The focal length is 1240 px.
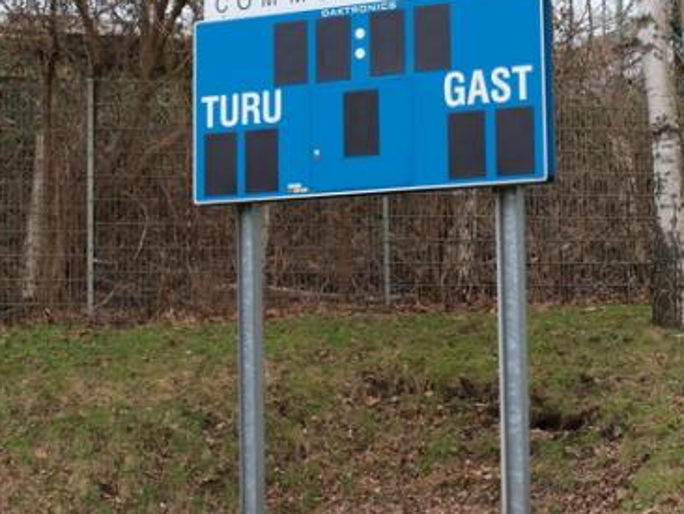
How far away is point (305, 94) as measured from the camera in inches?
366

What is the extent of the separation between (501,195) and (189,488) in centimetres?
372

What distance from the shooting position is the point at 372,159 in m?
9.10

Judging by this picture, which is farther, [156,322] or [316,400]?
[156,322]

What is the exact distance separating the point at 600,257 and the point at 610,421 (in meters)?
3.94

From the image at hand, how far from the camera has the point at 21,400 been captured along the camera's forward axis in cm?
1143

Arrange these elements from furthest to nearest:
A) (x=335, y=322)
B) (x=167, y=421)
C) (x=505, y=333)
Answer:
(x=335, y=322), (x=167, y=421), (x=505, y=333)

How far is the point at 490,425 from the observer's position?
1127 centimetres

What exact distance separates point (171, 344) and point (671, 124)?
5.43 m

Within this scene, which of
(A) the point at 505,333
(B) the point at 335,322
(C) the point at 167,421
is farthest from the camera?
(B) the point at 335,322

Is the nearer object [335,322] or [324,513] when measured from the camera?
[324,513]

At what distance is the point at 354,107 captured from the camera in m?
9.18

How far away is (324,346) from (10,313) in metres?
3.50

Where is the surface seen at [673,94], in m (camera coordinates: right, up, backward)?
(3.18, 1.56, -11.78)

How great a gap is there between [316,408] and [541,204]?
404cm

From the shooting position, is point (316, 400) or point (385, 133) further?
point (316, 400)

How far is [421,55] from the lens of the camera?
9.05m

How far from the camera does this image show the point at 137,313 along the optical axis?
13761 mm

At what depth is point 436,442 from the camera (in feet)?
36.2

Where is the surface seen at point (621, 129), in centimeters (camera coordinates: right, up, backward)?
(325, 148, -1435)

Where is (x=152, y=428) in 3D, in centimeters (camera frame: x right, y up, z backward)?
(-168, -152, -1109)

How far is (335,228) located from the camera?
13933 millimetres

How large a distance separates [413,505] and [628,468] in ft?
5.70
